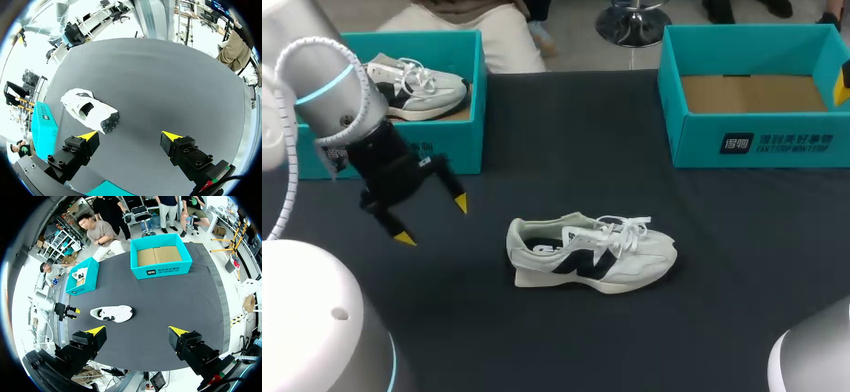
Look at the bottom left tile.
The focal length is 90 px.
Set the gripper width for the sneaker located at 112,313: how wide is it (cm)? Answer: Best guess: 9.1 centimeters.
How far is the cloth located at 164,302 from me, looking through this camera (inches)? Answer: Estimated at 20.4 inches.
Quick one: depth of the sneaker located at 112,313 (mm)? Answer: The sneaker located at 112,313 sits about 517 millimeters away.
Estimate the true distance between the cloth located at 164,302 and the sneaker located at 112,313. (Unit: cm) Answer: Roughly 33.2 centimeters in a straight line.
